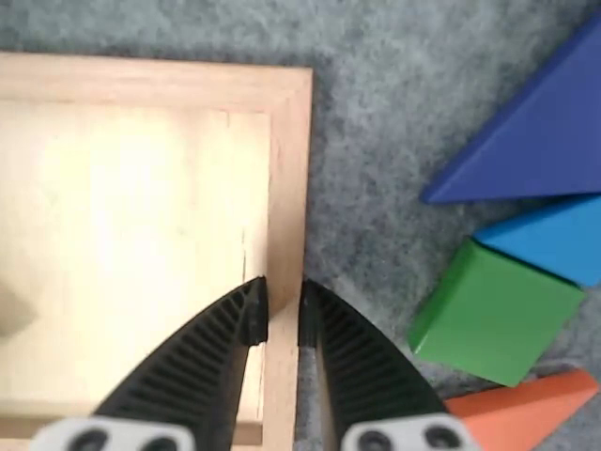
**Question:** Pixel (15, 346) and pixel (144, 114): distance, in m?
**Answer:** 0.084 meters.

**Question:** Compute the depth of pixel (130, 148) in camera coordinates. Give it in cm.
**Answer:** 10.9 centimeters.

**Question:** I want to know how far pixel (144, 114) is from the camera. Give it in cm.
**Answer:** 10.6 centimeters.

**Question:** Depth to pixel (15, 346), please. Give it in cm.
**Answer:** 12.9 centimeters.

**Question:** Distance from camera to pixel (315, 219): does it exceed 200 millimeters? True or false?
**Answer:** False.

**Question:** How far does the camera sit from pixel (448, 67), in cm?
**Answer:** 10.6 centimeters.

